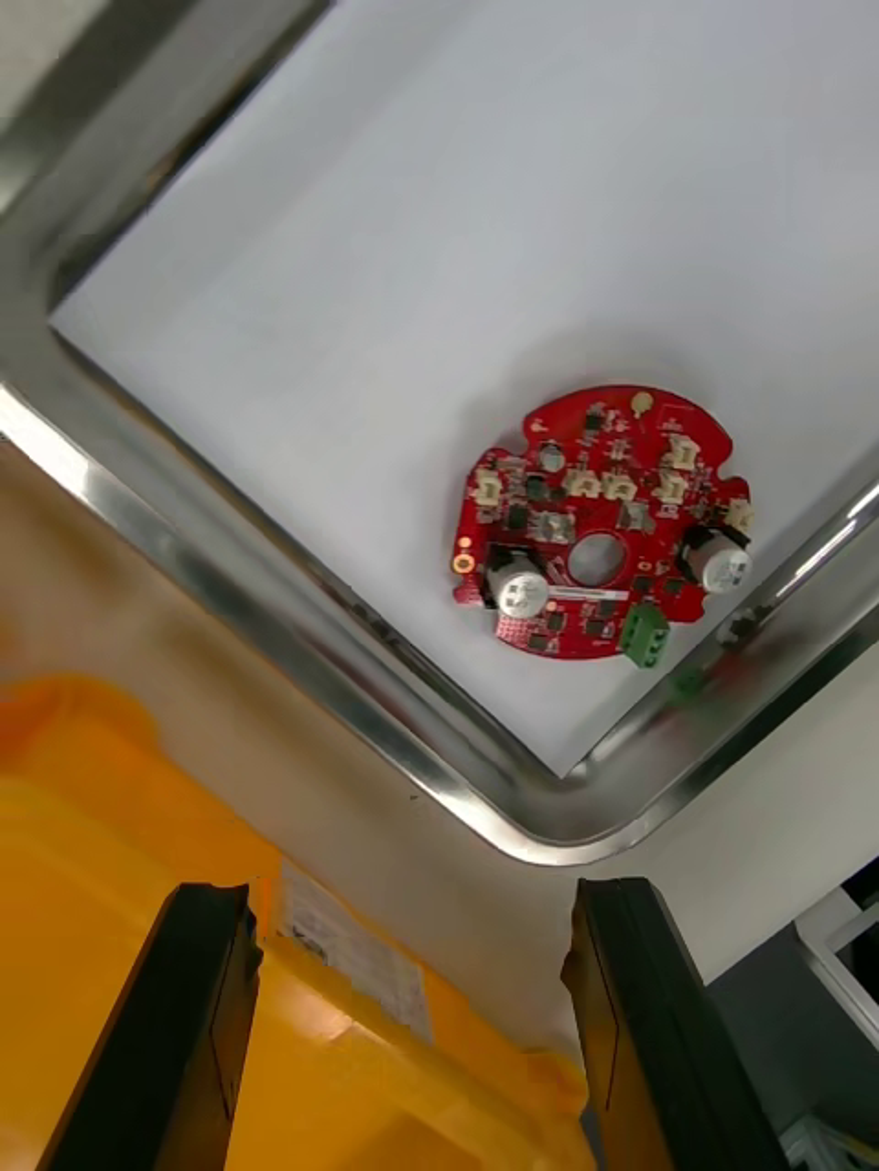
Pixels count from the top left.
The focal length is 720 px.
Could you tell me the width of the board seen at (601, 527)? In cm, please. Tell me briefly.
The real-world width of the board seen at (601, 527) is close to 8.9 centimeters.

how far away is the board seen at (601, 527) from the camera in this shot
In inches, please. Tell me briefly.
In this image, the depth of the board seen at (601, 527) is roughly 8.6 inches.

